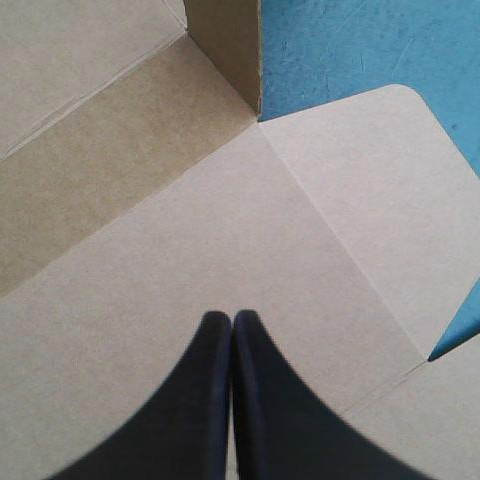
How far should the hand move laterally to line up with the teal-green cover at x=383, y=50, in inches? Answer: right 4.3
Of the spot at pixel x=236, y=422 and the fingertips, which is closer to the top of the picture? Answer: the fingertips
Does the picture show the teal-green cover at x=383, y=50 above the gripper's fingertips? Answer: yes
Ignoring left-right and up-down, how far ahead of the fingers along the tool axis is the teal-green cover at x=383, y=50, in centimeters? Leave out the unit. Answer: 25.8
